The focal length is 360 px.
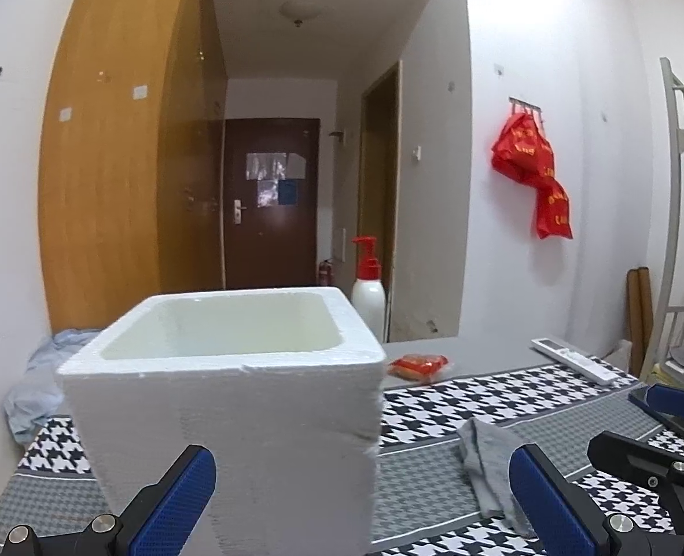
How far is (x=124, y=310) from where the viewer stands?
1288 mm

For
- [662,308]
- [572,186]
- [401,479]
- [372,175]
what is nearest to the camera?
[401,479]

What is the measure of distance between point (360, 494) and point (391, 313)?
2.210 m

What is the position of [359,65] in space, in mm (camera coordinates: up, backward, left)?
(2037, -2948, -128)

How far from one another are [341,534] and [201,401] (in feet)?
0.419

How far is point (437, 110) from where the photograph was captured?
1661 mm

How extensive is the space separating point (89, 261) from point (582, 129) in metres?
2.459

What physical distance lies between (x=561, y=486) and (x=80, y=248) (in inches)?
63.70

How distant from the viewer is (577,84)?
1454 mm

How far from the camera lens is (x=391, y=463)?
308 mm

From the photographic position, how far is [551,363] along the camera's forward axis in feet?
1.764

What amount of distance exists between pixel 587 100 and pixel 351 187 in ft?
7.063

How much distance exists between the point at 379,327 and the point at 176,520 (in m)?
0.371

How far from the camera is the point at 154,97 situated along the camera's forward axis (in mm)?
1163

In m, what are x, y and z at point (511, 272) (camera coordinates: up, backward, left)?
(0.050, -1.547, -0.794)

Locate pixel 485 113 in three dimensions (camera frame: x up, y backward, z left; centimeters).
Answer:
(76.1, -138.2, -61.2)

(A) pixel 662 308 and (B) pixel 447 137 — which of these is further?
(B) pixel 447 137

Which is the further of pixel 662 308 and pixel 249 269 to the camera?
pixel 249 269

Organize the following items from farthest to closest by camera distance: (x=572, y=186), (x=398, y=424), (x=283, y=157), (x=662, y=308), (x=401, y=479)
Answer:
(x=283, y=157), (x=572, y=186), (x=662, y=308), (x=398, y=424), (x=401, y=479)

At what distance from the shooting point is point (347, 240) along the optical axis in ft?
11.056

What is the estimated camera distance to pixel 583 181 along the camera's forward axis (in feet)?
5.125

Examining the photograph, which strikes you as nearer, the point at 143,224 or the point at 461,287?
the point at 143,224

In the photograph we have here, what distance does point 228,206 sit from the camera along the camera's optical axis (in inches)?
146.78
